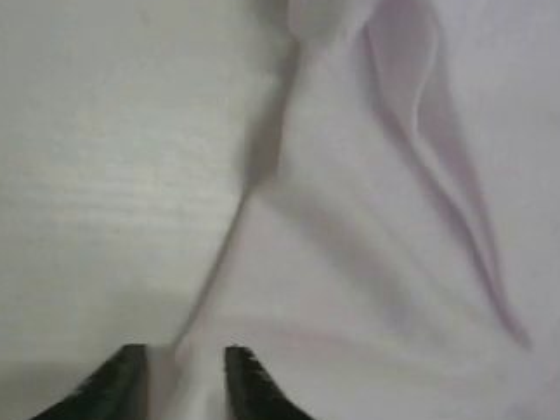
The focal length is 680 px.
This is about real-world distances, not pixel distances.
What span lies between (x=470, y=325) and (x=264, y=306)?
0.266 feet

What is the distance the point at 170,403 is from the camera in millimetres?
190

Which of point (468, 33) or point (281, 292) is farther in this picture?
point (468, 33)

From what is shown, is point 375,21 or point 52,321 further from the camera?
point 375,21

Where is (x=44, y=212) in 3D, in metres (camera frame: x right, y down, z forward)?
(-0.064, 0.001, 0.179)

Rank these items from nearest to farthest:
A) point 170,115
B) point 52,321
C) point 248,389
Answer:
1. point 248,389
2. point 52,321
3. point 170,115

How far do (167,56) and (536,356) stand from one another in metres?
0.17

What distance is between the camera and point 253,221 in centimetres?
20.7

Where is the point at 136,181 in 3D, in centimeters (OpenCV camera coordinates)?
(-4.1, -0.8, 19.1)

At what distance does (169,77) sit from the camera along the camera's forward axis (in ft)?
0.65

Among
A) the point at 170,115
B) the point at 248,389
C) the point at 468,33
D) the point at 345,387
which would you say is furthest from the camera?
the point at 468,33

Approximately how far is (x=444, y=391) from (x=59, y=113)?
157 mm

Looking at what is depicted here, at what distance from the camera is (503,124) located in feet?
0.84

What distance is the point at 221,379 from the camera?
7.78 inches

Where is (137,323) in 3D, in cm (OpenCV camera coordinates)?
(-4.1, 3.2, 18.8)

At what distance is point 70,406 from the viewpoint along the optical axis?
101 mm

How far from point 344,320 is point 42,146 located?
0.352ft

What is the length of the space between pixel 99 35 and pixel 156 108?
0.99 inches

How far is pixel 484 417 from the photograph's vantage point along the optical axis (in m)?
0.24

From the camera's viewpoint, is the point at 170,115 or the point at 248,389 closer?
the point at 248,389

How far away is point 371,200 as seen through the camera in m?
0.23

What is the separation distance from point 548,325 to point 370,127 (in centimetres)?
10.4

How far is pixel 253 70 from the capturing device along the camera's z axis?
0.693ft
